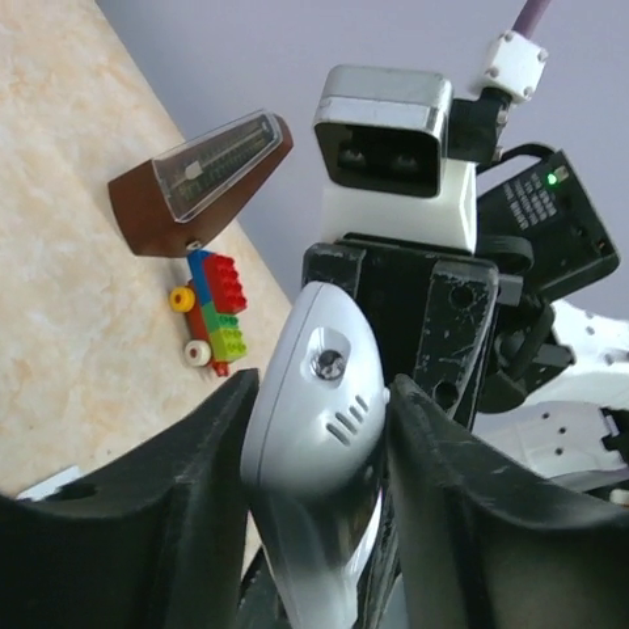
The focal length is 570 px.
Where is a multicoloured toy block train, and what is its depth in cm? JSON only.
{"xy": [210, 300], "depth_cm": 61.8}
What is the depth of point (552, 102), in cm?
70.2
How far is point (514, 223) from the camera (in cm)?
26.8
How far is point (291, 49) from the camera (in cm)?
77.4
